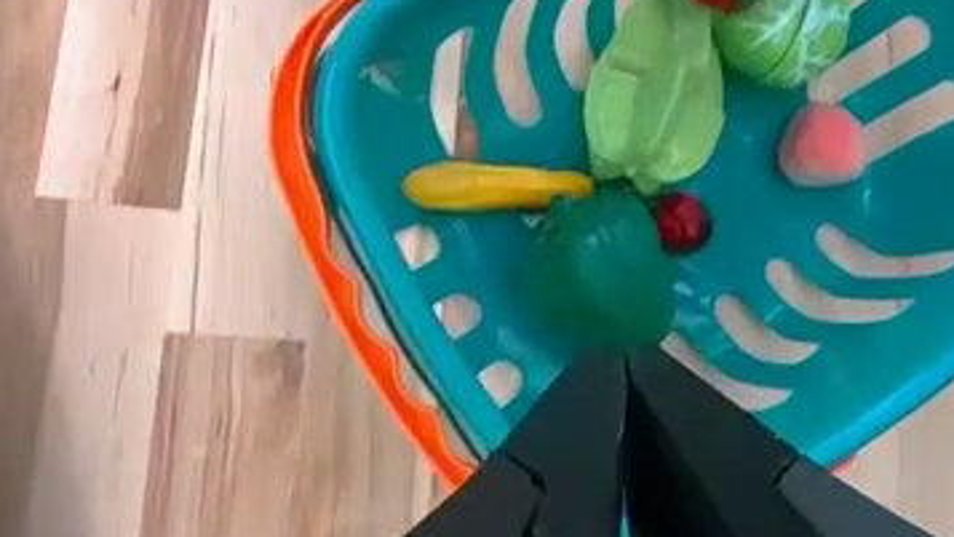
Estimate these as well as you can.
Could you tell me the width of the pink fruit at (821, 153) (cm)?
Around 2.9 cm, I'd say.
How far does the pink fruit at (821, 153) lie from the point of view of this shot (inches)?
It's 12.3 in away.
